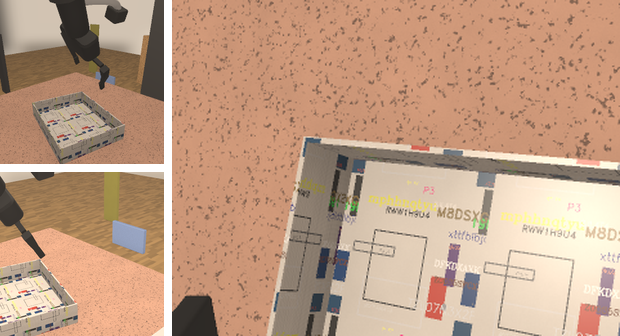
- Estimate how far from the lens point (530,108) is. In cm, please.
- About 31.7 centimeters.
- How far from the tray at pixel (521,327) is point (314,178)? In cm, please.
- Roughly 12.6 centimeters in a straight line.
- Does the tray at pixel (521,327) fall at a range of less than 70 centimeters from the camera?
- Yes
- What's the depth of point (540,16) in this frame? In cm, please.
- Roughly 32.4 centimeters from the viewpoint.
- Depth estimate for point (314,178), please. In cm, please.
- 33.1 centimeters.
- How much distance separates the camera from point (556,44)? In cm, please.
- Its depth is about 31.7 centimeters.
